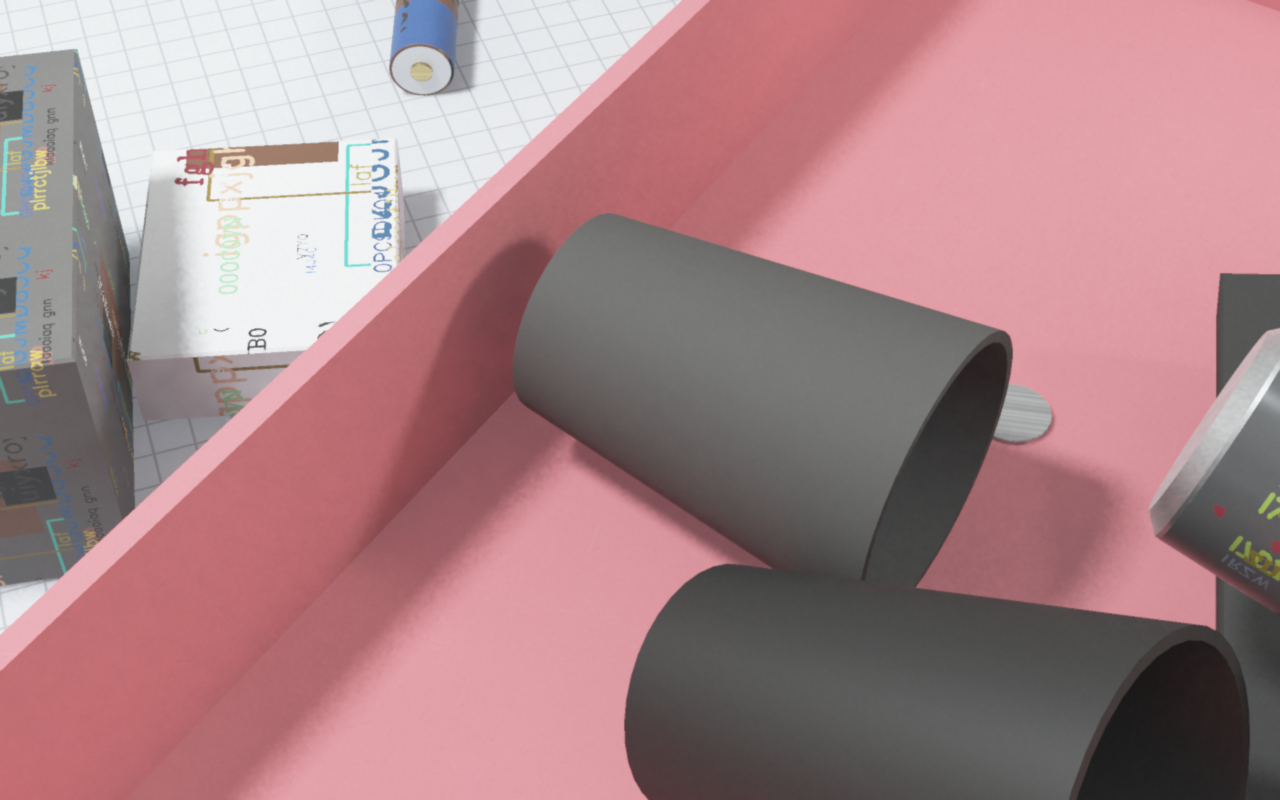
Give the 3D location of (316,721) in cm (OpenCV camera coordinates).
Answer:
(-7.8, 7.7, 47.4)

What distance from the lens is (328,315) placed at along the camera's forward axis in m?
0.54

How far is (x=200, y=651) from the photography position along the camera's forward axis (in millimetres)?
460

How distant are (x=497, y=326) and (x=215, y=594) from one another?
0.11 metres

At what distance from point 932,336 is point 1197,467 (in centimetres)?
8.0

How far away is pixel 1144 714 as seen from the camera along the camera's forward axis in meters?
0.41

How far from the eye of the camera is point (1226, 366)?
50.7 centimetres

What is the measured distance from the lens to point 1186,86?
643mm

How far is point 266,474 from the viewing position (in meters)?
0.45

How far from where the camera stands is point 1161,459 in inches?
20.96

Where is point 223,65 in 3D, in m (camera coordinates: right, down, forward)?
(-0.138, -0.111, 0.653)

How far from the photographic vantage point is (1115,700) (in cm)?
35.4

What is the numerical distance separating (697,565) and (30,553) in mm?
169

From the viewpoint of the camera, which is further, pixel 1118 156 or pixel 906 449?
pixel 1118 156

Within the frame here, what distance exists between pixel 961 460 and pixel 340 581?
0.16m

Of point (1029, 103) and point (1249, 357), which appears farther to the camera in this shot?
point (1029, 103)

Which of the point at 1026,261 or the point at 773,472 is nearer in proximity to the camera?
the point at 773,472
